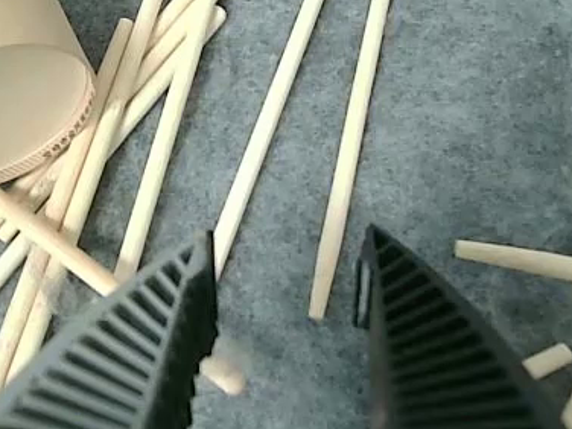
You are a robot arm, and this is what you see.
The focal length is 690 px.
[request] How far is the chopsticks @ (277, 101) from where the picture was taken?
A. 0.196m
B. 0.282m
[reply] A.
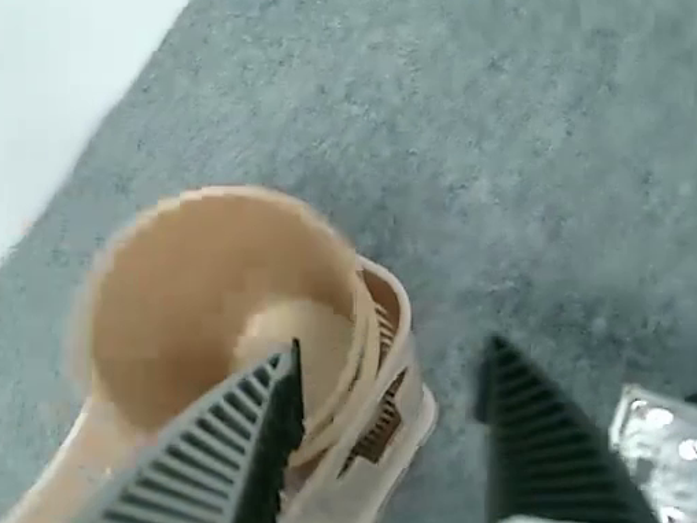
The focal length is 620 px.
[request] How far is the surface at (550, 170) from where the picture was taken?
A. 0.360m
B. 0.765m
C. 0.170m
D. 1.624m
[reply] A.
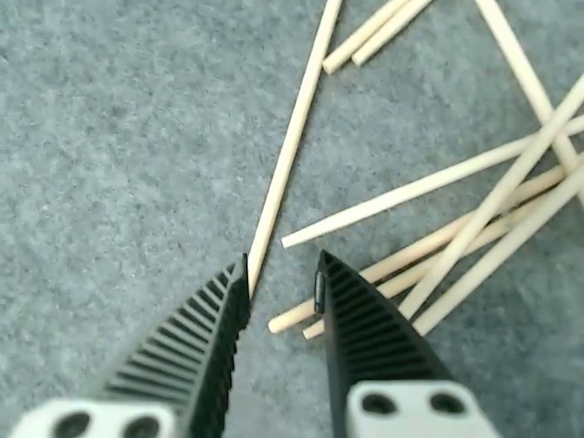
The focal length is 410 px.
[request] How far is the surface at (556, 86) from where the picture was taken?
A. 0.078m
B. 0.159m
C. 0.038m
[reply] B.
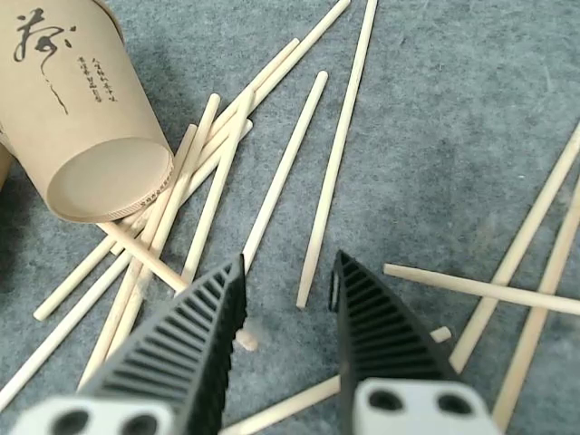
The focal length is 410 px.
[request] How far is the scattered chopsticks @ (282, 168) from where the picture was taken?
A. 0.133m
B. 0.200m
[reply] B.
